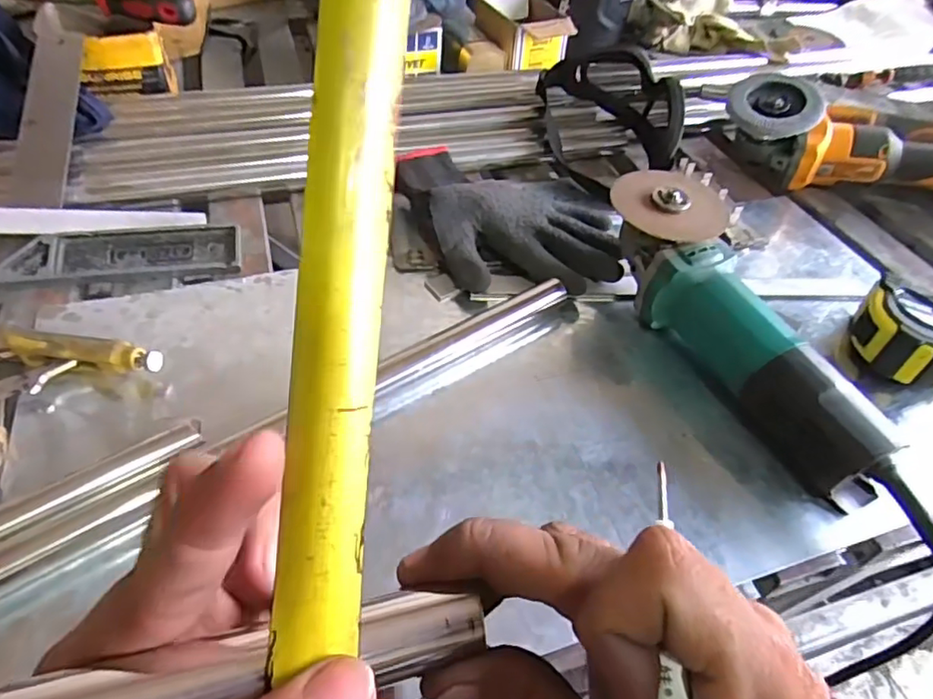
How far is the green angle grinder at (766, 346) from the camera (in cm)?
43.7
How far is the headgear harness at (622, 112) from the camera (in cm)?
63.8
